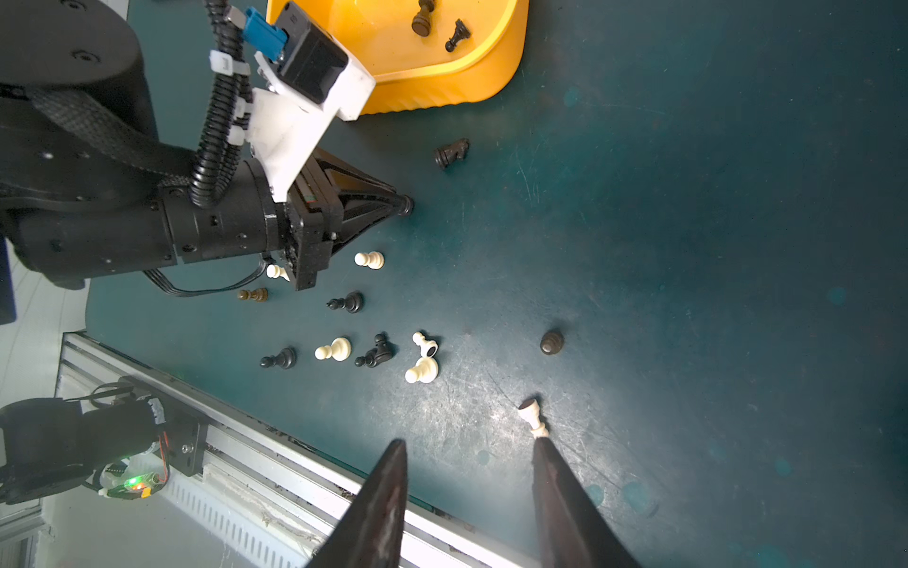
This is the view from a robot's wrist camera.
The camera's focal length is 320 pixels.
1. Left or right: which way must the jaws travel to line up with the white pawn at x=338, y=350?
left
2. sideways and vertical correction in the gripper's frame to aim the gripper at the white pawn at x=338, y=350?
left: 12.3 cm, down: 11.4 cm
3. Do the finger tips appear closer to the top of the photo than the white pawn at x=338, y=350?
no
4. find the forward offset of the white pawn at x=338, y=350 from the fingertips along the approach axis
19.3 cm
